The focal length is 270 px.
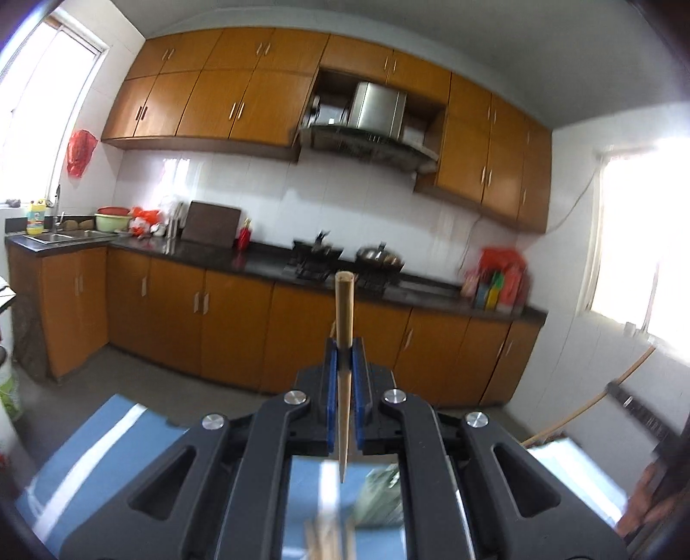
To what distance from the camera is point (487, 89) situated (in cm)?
144.7

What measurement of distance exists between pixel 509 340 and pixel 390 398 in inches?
77.36

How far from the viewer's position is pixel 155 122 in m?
1.234

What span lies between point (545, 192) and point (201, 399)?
2921 millimetres

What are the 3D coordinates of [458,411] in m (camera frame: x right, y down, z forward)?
(0.851, 0.973, 1.676)

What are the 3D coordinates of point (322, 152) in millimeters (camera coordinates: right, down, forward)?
(-158, -949, 1791)

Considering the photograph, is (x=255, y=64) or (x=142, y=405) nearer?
(x=142, y=405)

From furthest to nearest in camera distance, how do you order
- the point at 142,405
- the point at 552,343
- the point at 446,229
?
1. the point at 446,229
2. the point at 552,343
3. the point at 142,405

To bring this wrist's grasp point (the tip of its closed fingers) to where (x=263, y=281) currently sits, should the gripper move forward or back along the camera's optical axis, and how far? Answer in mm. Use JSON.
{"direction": "forward", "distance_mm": 1205}

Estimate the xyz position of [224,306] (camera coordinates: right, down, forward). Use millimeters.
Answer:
(-647, 134, 1334)

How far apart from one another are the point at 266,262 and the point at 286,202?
0.511 metres

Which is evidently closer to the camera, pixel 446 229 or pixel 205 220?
pixel 205 220

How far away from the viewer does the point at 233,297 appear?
1.331 m

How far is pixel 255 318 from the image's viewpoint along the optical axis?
1.368 meters

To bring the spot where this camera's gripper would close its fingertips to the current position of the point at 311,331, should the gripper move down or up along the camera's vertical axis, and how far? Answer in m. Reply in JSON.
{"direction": "down", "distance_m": 0.241}

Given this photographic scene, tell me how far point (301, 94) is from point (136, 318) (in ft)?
5.711

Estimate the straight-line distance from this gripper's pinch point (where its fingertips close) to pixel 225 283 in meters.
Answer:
1.339

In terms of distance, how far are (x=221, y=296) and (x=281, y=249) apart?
66.3 centimetres

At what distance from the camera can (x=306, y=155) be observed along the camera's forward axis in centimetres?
178.4

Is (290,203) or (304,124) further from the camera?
(290,203)

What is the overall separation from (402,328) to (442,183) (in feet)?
3.142

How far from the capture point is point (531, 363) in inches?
64.67

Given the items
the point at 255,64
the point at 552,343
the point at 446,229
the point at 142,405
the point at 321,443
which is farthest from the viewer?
the point at 446,229

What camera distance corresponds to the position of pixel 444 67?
1.387 meters

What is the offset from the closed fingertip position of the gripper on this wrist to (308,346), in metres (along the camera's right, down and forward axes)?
(-0.200, 0.325, 1.305)

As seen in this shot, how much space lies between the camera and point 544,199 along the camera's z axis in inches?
65.83

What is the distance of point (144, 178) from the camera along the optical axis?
1639 millimetres
